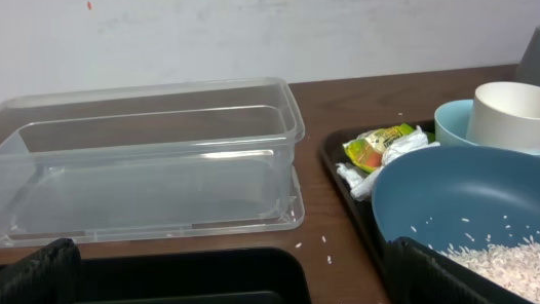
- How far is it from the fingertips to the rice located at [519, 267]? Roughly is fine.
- 11 inches
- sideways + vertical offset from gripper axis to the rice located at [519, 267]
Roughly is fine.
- right: 9 inches, down: 5 inches
